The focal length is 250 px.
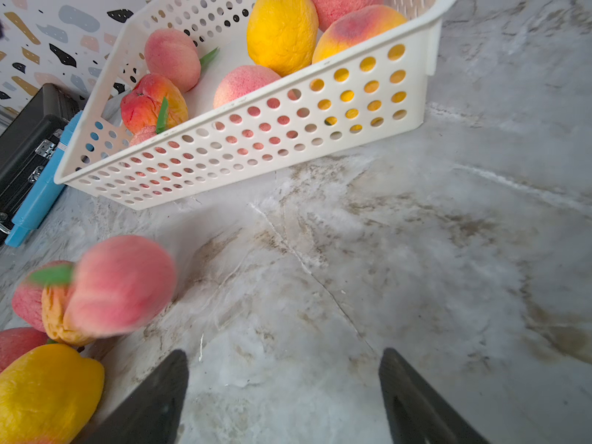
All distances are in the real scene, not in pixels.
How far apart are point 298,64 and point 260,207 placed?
0.124m

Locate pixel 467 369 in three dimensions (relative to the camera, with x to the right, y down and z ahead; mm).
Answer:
(86, 69, 130)

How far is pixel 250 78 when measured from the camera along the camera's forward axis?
0.601 ft

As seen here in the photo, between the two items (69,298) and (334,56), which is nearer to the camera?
(334,56)

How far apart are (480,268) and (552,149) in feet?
0.257

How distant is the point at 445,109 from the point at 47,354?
34.8cm

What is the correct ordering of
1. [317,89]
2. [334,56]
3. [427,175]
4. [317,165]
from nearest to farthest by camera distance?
[334,56] → [317,89] → [427,175] → [317,165]

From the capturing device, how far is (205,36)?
34.6 centimetres

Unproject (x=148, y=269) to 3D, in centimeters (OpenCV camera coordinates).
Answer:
(-11.0, 3.3, 17.9)

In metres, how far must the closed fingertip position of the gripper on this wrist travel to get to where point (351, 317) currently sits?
0.075

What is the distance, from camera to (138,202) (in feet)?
0.888

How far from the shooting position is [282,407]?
0.156 metres

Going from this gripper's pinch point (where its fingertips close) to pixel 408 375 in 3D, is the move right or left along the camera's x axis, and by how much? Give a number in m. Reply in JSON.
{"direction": "right", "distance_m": 0.039}

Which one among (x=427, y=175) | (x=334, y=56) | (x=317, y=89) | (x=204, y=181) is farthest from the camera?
(x=204, y=181)

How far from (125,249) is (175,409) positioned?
0.135 metres

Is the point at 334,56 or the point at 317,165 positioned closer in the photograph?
the point at 334,56

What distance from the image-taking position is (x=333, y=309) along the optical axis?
0.165m

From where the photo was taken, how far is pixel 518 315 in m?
0.130

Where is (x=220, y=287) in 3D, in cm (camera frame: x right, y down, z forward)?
(-6.4, 5.1, 20.7)

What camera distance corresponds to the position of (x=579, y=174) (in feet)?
0.465

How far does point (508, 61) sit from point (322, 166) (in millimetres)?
143

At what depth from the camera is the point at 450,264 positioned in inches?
5.89

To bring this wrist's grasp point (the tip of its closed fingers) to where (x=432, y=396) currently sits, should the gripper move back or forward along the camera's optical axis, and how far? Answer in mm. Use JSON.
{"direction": "back", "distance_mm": 23}

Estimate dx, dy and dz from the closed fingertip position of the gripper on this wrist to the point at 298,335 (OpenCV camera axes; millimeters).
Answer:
(6, 21, 72)

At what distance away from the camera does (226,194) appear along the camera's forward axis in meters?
0.246

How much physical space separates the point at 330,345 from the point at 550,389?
0.100 meters

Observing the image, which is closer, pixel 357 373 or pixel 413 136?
pixel 357 373
